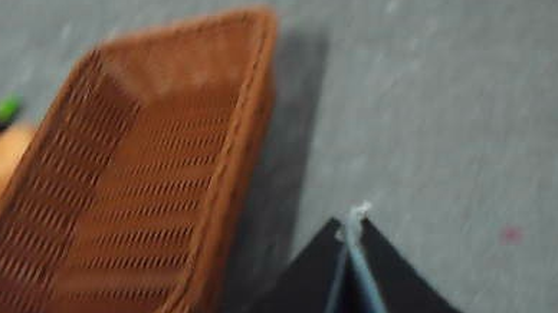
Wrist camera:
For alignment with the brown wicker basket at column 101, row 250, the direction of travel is left.
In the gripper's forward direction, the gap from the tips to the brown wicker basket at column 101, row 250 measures 29 centimeters.
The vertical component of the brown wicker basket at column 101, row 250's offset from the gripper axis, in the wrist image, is 20 centimeters down.
